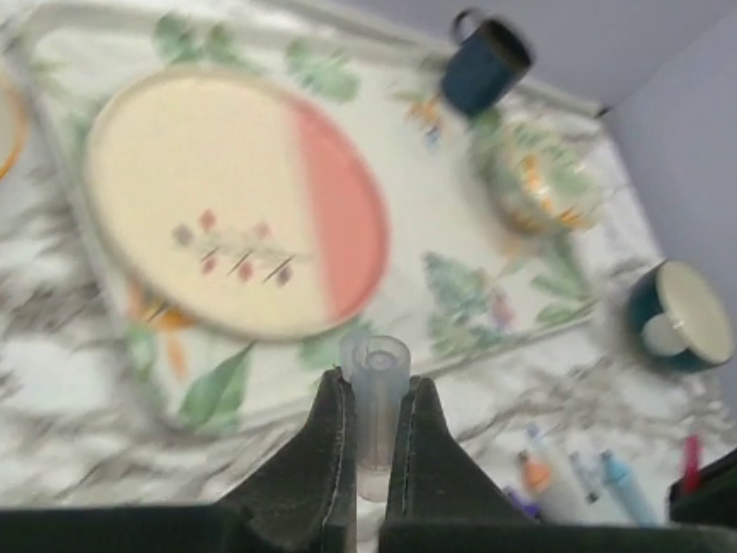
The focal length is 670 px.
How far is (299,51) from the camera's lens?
578 millimetres

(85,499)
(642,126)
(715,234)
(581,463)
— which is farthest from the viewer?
(642,126)

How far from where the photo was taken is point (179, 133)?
0.452 metres

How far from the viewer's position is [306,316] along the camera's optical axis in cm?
43.4

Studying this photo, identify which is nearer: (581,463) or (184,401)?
(184,401)

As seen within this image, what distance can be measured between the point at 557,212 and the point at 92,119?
0.417 metres

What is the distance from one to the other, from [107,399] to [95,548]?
34.9 centimetres

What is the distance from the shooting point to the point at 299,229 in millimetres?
466

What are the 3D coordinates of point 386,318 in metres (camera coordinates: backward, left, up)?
(-0.481, -0.013, -0.030)

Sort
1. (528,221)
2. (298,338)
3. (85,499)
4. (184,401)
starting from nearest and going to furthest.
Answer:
(85,499) < (184,401) < (298,338) < (528,221)

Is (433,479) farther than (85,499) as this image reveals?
No

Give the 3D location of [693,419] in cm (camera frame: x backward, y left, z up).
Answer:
(-64.5, -33.0, -14.6)

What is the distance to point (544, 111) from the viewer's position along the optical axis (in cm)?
79.2

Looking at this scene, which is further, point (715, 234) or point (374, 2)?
point (715, 234)

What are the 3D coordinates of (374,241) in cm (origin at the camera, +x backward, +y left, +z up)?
(-49.6, -0.5, 2.5)

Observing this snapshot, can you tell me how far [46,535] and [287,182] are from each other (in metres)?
0.455

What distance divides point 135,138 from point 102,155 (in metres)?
0.027

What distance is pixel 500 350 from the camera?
0.539 meters

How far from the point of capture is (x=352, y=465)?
9.3 centimetres

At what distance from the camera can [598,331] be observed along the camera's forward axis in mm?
628

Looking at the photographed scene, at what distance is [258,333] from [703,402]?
503 mm

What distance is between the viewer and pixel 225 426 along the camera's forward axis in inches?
14.94

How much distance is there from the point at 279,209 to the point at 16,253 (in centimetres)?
16.3
